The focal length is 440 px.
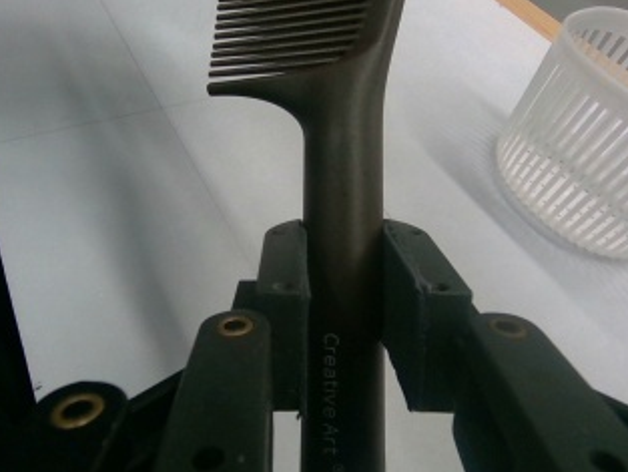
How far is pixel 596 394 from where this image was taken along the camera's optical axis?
0.187ft

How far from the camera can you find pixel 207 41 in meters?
0.34

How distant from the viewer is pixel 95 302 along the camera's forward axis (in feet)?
0.66

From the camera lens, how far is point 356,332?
0.284ft

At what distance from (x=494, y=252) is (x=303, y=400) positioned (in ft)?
0.72

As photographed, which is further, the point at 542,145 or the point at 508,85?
the point at 508,85

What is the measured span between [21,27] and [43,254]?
200 millimetres

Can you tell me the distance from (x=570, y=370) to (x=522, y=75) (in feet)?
1.33

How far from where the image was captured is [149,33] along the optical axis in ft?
1.08

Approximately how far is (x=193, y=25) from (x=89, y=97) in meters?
0.12

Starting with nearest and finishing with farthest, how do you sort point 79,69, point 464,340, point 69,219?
point 464,340
point 69,219
point 79,69

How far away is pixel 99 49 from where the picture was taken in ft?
1.01

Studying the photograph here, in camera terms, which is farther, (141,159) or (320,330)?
(141,159)

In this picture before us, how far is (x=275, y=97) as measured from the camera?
3.52 inches

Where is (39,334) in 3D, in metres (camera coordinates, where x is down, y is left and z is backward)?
(0.044, 0.122, -0.189)

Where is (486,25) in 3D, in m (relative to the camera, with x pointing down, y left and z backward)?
(-0.213, -0.174, -0.444)

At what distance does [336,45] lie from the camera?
0.09m

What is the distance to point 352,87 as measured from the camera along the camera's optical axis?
8.4cm

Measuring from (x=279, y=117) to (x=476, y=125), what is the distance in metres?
0.15

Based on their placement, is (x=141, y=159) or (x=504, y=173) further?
(x=504, y=173)

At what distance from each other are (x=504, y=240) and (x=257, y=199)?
0.15m

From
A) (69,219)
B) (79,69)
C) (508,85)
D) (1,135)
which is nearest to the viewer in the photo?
(69,219)

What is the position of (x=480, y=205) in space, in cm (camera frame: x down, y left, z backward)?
(-2.0, -11.0, -29.0)
